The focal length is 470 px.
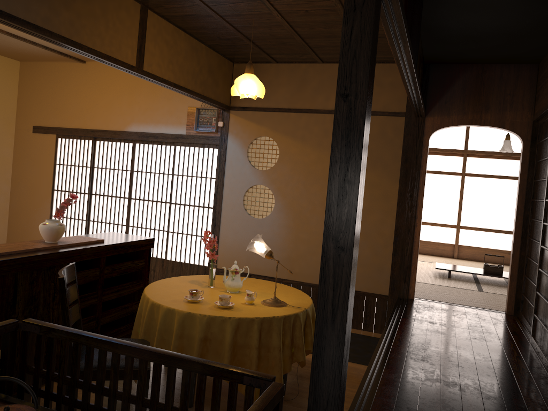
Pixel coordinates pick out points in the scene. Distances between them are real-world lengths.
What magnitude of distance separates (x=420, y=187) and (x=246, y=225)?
6.94ft

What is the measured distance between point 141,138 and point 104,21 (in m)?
2.79

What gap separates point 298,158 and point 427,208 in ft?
27.8

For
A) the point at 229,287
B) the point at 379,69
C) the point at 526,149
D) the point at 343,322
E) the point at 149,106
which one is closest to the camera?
the point at 343,322

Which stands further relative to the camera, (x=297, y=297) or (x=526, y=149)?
(x=526, y=149)

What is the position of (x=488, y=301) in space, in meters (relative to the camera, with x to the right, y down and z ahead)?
(2.46, 1.26, 5.45)

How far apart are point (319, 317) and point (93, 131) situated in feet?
19.3

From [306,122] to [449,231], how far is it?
8.74 meters

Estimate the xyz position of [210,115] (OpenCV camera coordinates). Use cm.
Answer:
(-82, -98, 606)

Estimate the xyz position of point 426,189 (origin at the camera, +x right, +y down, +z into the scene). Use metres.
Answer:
(4.24, -0.07, 13.16)

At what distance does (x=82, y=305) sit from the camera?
12.0 feet

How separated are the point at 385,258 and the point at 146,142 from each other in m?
3.48

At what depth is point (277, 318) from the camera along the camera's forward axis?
3.21 meters

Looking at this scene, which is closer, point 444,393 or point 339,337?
point 339,337

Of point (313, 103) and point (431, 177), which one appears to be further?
point (431, 177)

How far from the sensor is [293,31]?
177 inches

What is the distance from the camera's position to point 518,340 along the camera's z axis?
4.03m

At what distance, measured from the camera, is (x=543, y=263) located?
385 cm

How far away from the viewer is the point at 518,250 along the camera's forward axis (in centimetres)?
487

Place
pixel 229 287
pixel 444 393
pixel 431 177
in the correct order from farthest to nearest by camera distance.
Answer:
pixel 431 177, pixel 229 287, pixel 444 393

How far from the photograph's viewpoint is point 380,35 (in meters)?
4.43

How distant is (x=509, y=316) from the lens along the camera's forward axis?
4.86m

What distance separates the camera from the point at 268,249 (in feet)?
25.6
